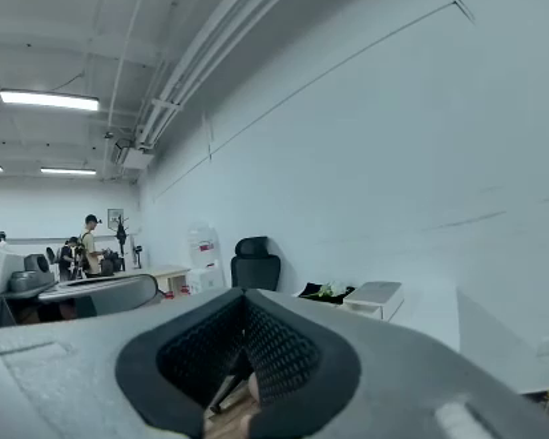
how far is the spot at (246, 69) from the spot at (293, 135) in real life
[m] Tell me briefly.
Just about 0.98 m.

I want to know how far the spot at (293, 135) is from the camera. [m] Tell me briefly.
Maybe 1.39 m.

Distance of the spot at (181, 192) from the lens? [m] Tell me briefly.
Roughly 2.83 m from the viewpoint.

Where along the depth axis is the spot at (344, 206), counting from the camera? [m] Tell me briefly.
1.20 m from the camera.

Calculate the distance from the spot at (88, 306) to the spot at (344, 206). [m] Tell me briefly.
1.24 m or so.

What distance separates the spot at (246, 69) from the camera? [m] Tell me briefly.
Estimated at 1.65 m.

